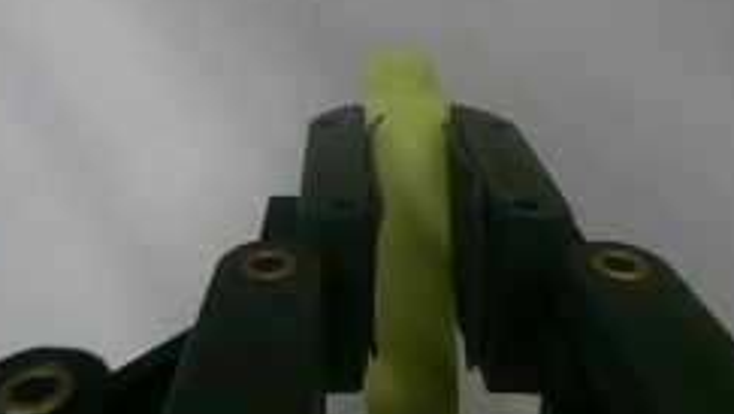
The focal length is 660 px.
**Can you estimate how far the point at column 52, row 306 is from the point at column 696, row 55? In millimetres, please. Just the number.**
145

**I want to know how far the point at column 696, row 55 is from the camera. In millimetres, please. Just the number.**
146

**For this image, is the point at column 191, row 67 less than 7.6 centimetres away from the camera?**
no

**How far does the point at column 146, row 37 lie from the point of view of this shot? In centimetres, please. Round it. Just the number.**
15

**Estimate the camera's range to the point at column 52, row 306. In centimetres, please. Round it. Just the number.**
12

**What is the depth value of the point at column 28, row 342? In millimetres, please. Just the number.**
122

